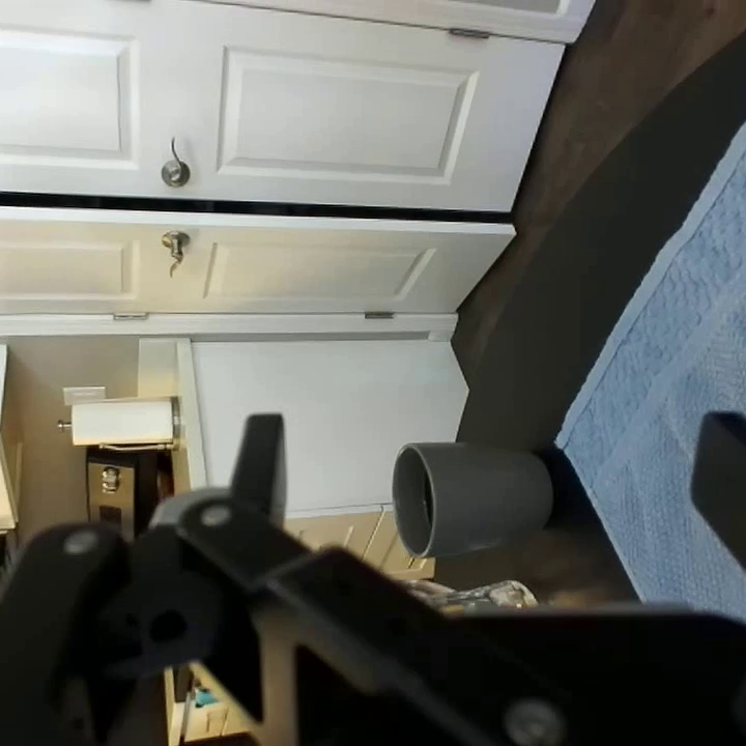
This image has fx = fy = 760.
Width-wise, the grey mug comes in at 8.2 centimeters.
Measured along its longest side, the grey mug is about 13.0 centimeters.
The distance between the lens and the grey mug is 57.7 centimeters.
